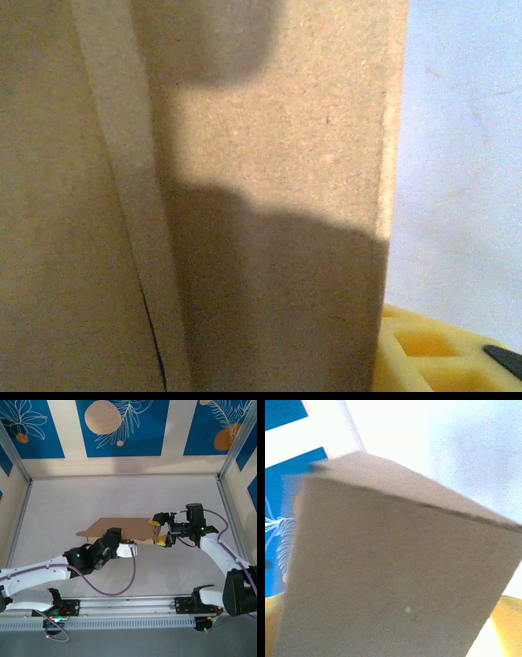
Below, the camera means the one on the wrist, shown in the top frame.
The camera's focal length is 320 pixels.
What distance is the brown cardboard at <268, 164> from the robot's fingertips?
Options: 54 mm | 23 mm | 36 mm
54 mm
